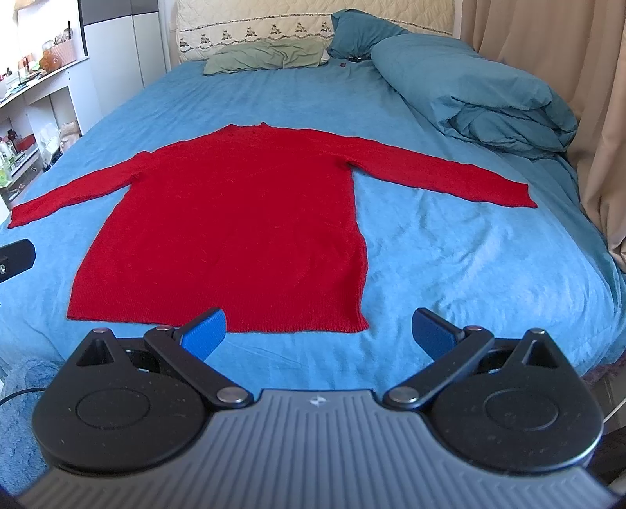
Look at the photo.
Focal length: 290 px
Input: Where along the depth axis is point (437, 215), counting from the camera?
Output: The camera is 0.469 meters from point (437, 215).
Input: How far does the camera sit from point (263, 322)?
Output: Close to 0.320 meters.
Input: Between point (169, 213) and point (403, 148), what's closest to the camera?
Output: Point (169, 213) is nearer.
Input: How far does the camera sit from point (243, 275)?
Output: 0.362 meters from the camera.
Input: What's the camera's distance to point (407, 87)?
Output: The depth is 0.819 meters.
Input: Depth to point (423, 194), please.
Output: Somewhere near 0.511 meters.
